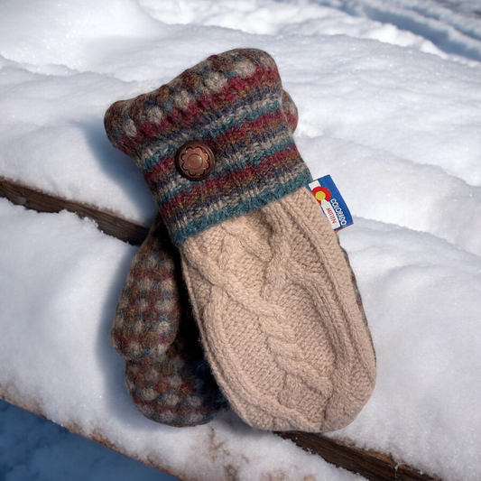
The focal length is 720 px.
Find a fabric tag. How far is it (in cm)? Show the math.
Position in the image: (331, 202)
Edges: (318, 179), (346, 226)
Size in pixels = √((346 − 318)² + (226 − 179)²) = 55 px
True size ≈ 4.2 cm
Depth = focal length × true size / size in pixels = 720 × 4.2 / 55 = 55.0 cm
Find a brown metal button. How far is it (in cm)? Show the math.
Position in the image: (195, 161)
Edges: (183, 144), (207, 177)
Size in pixels = √((207 − 183)² + (177 − 144)²) = 41 px
True size ≈ 2.7 cm
Depth = focal length × true size / size in pixels = 720 × 2.7 / 41 = 47.4 cm
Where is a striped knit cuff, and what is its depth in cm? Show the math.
Position in the image: (226, 128)
Edges: (137, 164), (296, 114)
Size in pixels = √((296 − 137)² + (164 − 114)²) = 167 px
True size ≈ 11.0 cm
Depth = focal length × true size / size in pixels = 720 × 11.0 / 167 = 47.4 cm
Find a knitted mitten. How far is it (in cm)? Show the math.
Position in the image: (251, 245)
Edges: (186, 71), (324, 429)
Size in pixels = √((324 − 186)² + (429 − 71)²) = 384 px
True size ≈ 25.8 cm
Depth = focal length × true size / size in pixels = 720 × 25.8 / 384 = 48.4 cm
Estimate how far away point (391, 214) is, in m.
0.690
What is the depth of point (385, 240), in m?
0.627
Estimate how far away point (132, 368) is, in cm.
52.2
